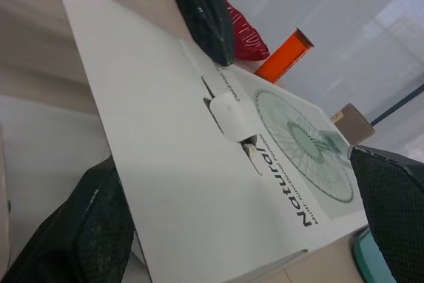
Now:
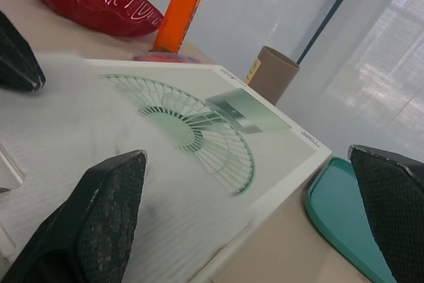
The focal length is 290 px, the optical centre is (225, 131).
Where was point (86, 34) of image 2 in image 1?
hidden
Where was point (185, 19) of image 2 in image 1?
[291, 59]
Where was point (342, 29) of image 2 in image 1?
[420, 111]
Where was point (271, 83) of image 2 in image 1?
[346, 136]
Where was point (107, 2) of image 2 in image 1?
hidden
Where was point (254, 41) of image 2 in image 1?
[333, 94]
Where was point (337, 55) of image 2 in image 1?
[408, 133]
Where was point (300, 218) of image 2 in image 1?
[347, 256]
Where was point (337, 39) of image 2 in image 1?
[412, 118]
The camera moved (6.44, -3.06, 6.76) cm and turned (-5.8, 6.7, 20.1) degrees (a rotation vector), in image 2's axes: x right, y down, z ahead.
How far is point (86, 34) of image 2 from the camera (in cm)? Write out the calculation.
Match in image 1: hidden, so can't triangulate
Depth ≈ 43.5 cm
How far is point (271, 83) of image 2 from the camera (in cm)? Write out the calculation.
Match in image 1: (346, 136)
Lens distortion: small
Corrected for the turn = (346, 136) rotated by (5.8, -6.7, -20.1) degrees = (299, 73)
Disparity in x = 299 - 271 = 28 px
Pixels from centre = 299 - 225 = 74 px
Depth = (focal length · move right - pixels from centre · move ahead) / disparity = (290 · 6.44 - 74 · 6.76) / 28 = (1867.6 - 500.24) / 28 = 1367.36 / 28 = 48.8 cm
